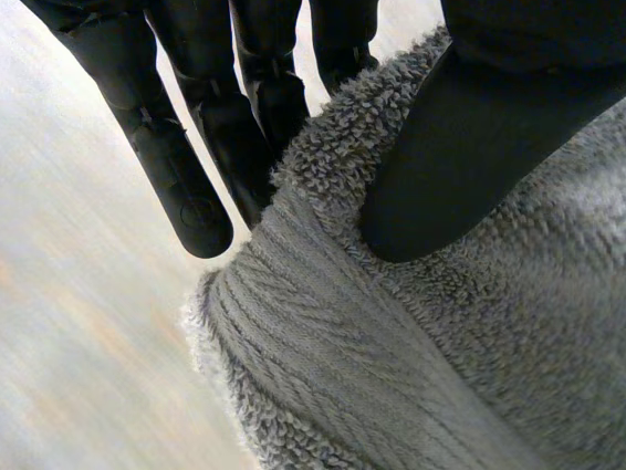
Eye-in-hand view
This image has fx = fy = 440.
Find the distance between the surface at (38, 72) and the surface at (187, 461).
About 52 centimeters.
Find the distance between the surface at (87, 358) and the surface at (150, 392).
About 8 centimeters.
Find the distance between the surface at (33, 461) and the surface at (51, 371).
About 10 centimeters.
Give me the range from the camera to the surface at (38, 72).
About 57 centimeters.
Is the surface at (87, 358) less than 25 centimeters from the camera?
Nope.
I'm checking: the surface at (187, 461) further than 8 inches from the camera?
Yep.
